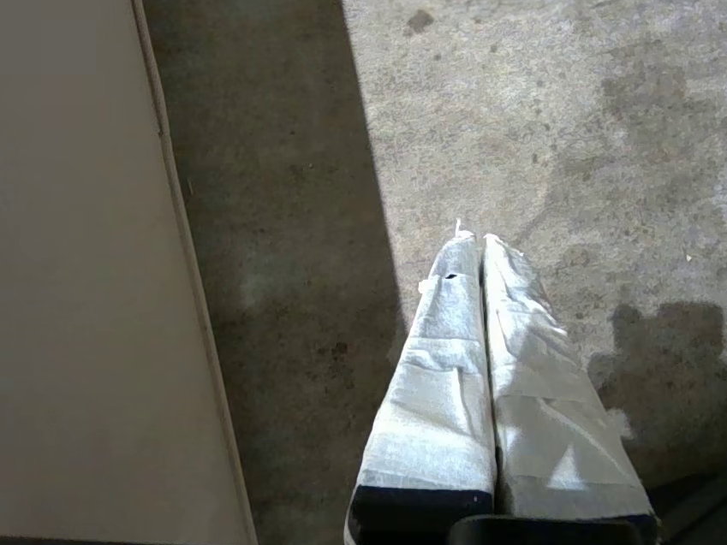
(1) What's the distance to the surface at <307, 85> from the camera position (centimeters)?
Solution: 56.0 cm
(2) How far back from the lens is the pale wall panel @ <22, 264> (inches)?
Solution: 9.5 in
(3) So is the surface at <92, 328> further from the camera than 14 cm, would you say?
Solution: yep
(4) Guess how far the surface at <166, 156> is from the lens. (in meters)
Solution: 0.416 m
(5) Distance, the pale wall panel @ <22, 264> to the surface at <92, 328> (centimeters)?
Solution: 5.0 cm
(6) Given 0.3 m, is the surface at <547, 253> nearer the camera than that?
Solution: nope
